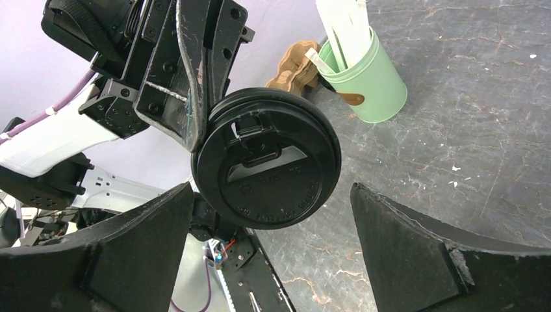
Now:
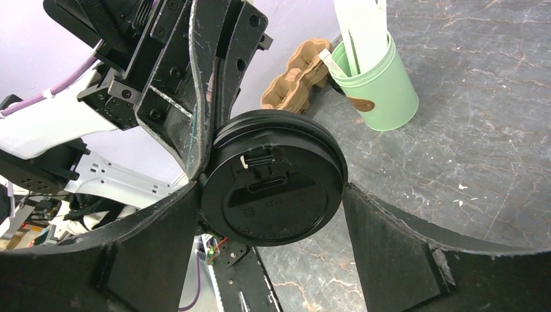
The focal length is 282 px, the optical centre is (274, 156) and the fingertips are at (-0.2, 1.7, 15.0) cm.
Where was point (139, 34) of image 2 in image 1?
[131, 41]
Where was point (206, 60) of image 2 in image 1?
[195, 49]
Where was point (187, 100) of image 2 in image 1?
[181, 88]
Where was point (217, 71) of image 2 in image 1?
[206, 60]
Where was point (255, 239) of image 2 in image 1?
[254, 221]
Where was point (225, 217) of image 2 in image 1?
[223, 195]
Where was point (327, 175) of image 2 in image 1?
[317, 145]
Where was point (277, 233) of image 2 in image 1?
[275, 214]
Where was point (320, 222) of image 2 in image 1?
[317, 201]
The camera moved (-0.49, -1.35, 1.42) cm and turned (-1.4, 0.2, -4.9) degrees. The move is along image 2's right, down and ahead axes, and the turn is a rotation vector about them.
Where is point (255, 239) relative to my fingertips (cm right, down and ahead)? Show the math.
Match in image 1: (254, 221)
Lens distortion: small
Corrected for the turn = (254, 221) rotated by (1.4, -0.2, 4.9) degrees = (248, 212)
Shift in y = 212 - 239 = -27 px
Pixels from centre = 212 - 156 = 56 px
Depth = (focal length × move down - pixels from centre × move ahead) / shift = (282 × (-1.35) - 56 × 1.42) / (-27) = (-380.7 - 79.52) / (-27) = -460.22 / (-27) = 17.0 cm
Right of the camera = (x - centre x) × depth / focal length = (255 - 274) × 17.0 / 282 = -1.1 cm
Down from the camera = (y - centre y) × depth / focal length = (239 - 156) × 17.0 / 282 = 5.0 cm
Offset = (right, down, depth) - fingertips = (-1.1, 5.0, 17.0) - (-0.2, 1.7, 15.0) = (-0.9, 3.3, 2.0) cm
Between the fingers? no
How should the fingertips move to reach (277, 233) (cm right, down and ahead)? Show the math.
Match in image 1: (275, 214)
Lens distortion: small
Corrected for the turn = (275, 214) rotated by (1.4, -0.2, 4.9) degrees = (269, 207)
Shift in y = 207 - 233 = -26 px
Pixels from centre = 207 - 156 = 51 px
Depth = (focal length × move down - pixels from centre × move ahead) / shift = (282 × (-1.35) - 51 × 1.42) / (-26) = (-380.7 - 72.42) / (-26) = -453.12 / (-26) = 17.4 cm
Right of the camera = (x - centre x) × depth / focal length = (277 - 274) × 17.4 / 282 = 0.2 cm
Down from the camera = (y - centre y) × depth / focal length = (233 - 156) × 17.4 / 282 = 4.8 cm
Offset = (right, down, depth) - fingertips = (0.2, 4.8, 17.4) - (-0.2, 1.7, 15.0) = (0.4, 3.1, 2.4) cm
Between the fingers? no
